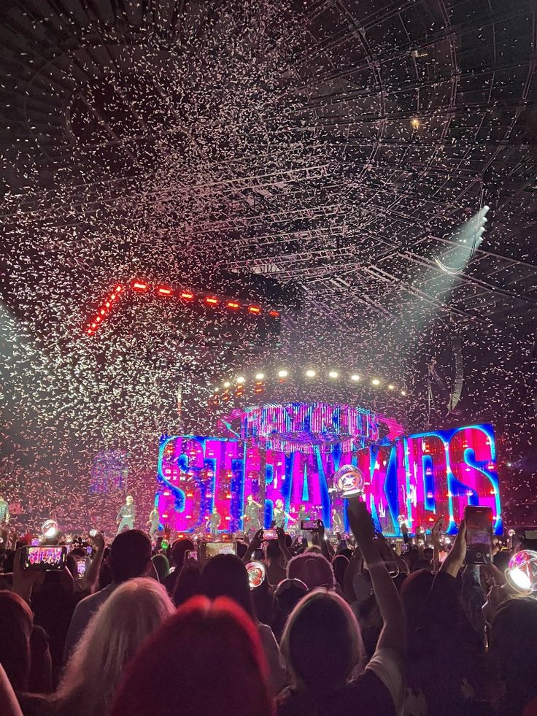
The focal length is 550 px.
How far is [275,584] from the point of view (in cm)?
626

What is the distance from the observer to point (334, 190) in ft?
38.3

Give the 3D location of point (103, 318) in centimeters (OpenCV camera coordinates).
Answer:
(-510, -122, 1695)

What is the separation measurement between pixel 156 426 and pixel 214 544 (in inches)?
895

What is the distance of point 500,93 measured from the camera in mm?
8812

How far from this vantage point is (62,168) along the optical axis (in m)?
10.9

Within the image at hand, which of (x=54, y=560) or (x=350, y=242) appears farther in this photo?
(x=350, y=242)

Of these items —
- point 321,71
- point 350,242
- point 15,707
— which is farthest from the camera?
point 350,242

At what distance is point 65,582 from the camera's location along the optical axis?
4418mm

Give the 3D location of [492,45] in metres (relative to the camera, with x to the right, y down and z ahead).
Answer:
(3.25, -4.54, 7.98)

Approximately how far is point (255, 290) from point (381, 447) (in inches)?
629

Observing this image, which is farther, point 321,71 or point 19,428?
point 19,428

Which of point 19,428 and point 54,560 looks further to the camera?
point 19,428

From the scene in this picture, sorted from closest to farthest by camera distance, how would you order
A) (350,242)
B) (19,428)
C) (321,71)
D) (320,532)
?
1. (320,532)
2. (321,71)
3. (350,242)
4. (19,428)

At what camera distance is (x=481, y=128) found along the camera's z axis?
953cm

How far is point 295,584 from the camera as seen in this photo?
418 cm

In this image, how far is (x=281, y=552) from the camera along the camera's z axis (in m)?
6.58

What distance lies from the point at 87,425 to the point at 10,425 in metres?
3.75

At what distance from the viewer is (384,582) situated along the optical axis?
2.37 meters

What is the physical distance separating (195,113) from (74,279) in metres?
7.43

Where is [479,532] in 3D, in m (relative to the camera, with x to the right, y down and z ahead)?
(1.55, 1.28, 4.03)

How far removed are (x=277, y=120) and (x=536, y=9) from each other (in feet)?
13.9

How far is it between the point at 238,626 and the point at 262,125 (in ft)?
32.8
